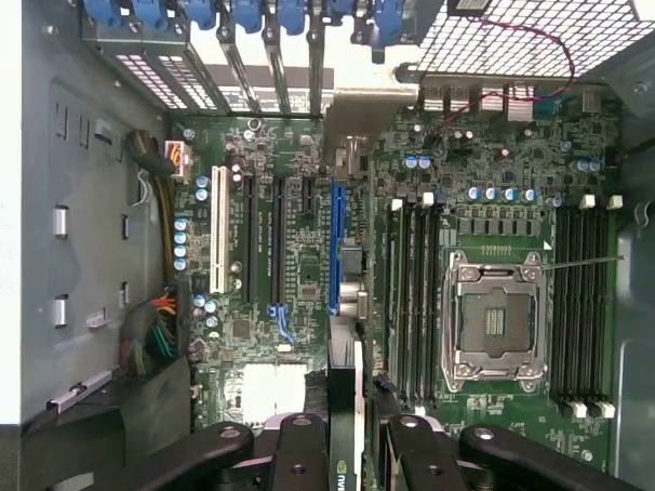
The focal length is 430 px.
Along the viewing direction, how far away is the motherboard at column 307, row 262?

30.3 cm.

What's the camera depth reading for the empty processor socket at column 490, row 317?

30.4 cm.

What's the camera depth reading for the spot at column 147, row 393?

21.4 cm.

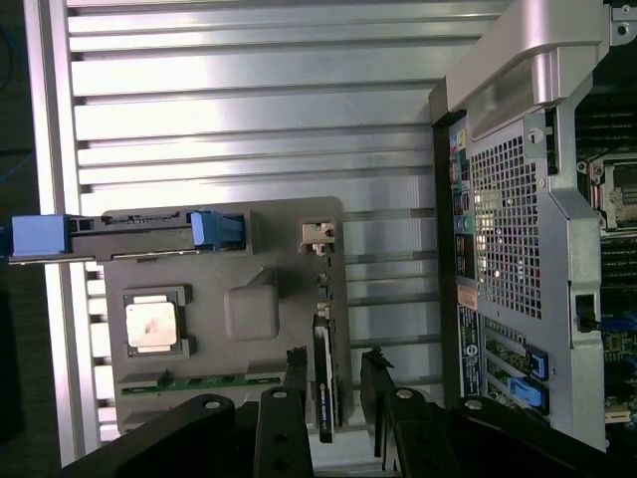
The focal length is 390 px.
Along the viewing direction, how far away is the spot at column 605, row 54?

19.8 cm.

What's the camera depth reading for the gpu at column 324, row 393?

28.4 cm.

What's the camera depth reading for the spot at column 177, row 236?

20.3 cm.

